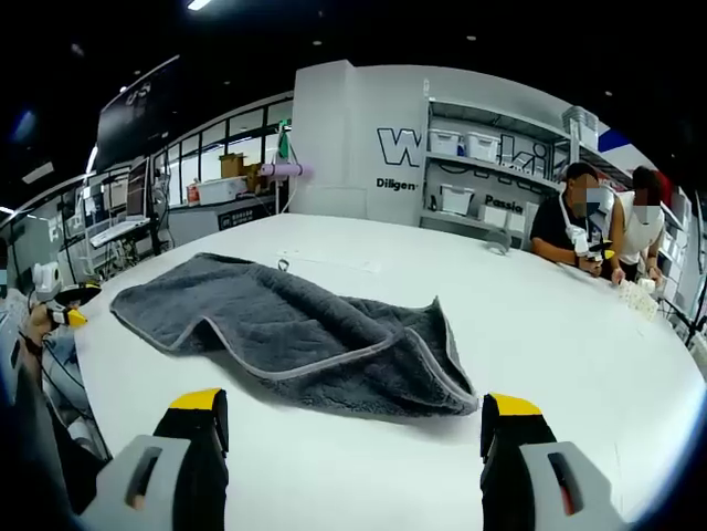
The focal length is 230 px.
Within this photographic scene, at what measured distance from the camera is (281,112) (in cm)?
295.8

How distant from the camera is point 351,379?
9.01 inches

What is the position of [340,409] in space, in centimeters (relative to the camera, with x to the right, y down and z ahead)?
(-1.5, 12.9, 21.2)

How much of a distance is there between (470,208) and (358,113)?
1911 mm

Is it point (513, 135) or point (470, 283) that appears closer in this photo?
point (470, 283)

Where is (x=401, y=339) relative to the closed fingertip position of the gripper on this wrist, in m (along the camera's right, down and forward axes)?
(0.033, -0.001, 0.092)

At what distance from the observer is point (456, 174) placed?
2352 millimetres

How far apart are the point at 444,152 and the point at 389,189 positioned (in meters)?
0.958

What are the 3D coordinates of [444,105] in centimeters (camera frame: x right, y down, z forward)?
(95.0, -190.9, 181.4)

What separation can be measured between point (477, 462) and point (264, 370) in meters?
0.243

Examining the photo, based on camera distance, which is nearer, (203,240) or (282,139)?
(203,240)

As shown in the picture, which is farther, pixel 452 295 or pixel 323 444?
pixel 452 295

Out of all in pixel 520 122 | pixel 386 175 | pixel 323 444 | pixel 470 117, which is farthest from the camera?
pixel 386 175

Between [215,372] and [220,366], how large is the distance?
11mm

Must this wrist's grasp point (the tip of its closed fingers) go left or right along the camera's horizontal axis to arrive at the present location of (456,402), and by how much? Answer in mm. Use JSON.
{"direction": "right", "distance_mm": 74}

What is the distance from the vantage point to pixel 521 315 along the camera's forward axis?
0.382 metres

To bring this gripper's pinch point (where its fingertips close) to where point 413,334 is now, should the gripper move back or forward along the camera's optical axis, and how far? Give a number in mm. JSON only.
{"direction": "forward", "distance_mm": 76}

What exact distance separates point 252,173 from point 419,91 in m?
2.416

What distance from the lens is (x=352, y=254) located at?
2.099ft

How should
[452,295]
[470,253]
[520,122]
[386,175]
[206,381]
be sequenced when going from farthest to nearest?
[386,175], [520,122], [470,253], [452,295], [206,381]

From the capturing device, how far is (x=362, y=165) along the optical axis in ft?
9.130

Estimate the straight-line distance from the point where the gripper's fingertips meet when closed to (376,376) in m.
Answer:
0.106

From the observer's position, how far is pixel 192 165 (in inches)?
148.08

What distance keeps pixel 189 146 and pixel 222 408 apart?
6.053 meters

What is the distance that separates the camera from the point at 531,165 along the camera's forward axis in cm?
209.1

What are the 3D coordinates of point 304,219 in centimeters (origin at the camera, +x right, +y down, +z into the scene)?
(-25.5, -31.7, 110.0)

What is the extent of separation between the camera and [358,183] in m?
2.879
